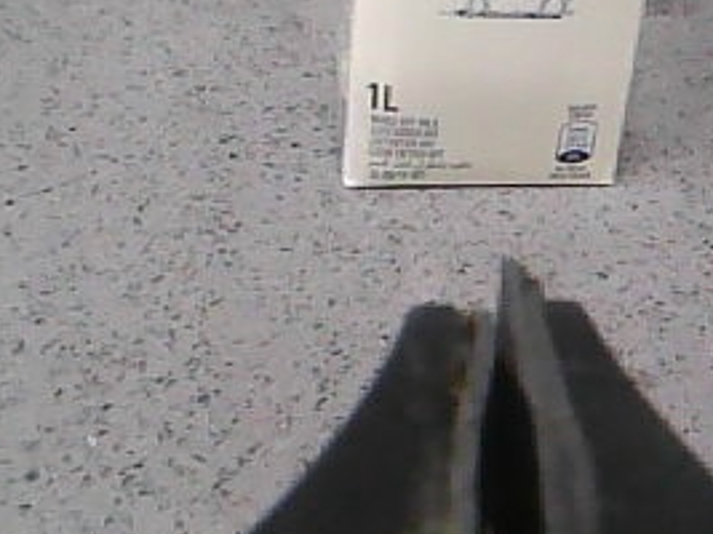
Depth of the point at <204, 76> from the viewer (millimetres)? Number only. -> 392
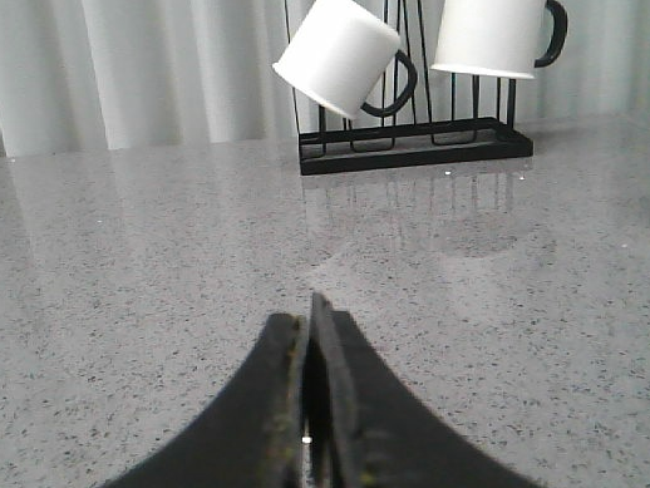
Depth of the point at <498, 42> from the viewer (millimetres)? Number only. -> 530
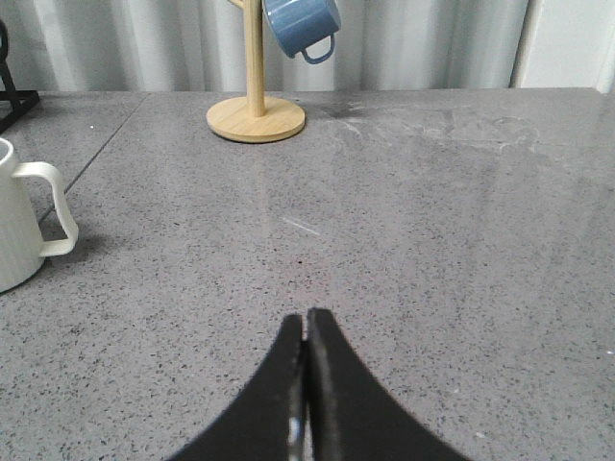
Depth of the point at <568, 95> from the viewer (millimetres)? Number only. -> 696
